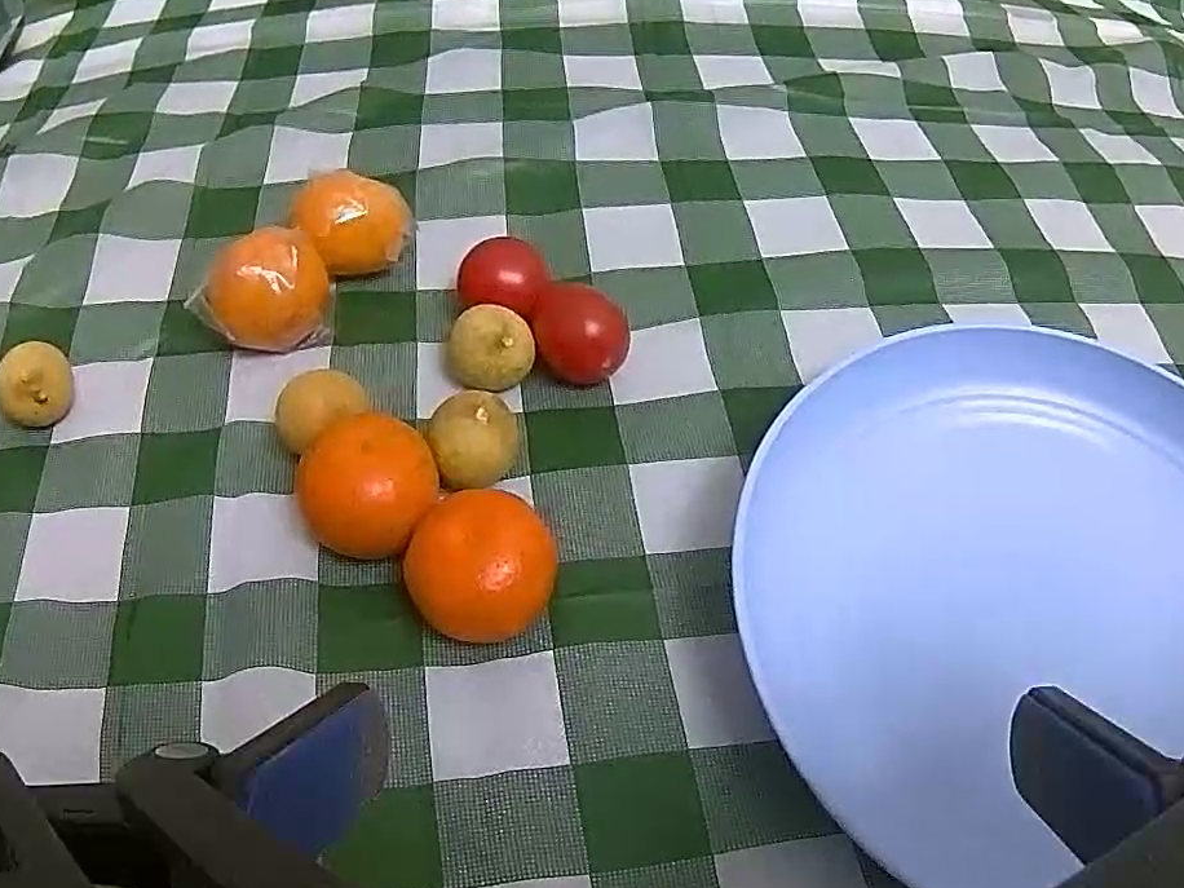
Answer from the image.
required jaw opening for the orange located at 484,559: 3.8 cm
required jaw opening for the red tomato located at 577,325: 3.1 cm
nearest to cam (the orange located at 484,559|the red tomato located at 577,325): The orange
the yellow fruit located at 318,396–the orange located at 484,559 distance: 7.3 cm
the yellow fruit located at 318,396 depth: 25.0 cm
